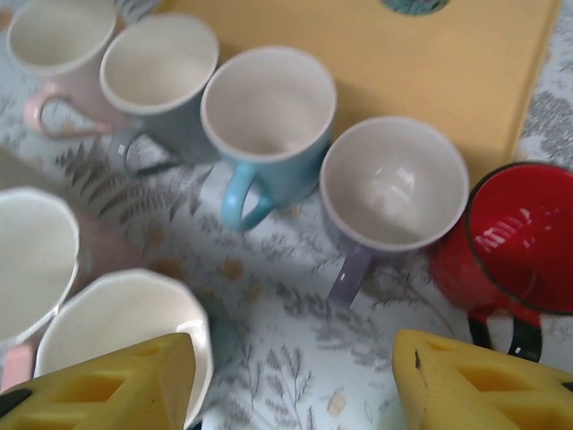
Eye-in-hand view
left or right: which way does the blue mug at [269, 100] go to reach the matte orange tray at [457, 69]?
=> Right.
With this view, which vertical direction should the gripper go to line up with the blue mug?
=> Up.
